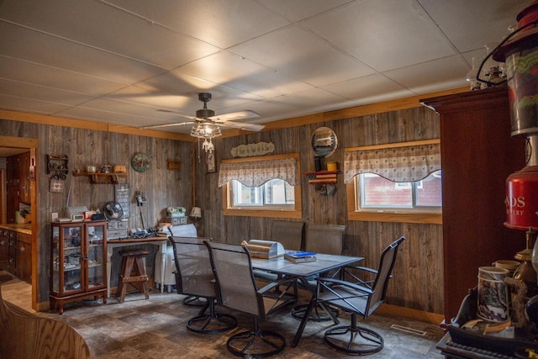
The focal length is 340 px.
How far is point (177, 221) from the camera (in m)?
5.559
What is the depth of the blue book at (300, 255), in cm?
358.2
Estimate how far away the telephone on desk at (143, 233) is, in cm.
493.8
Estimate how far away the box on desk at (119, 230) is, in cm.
483.2
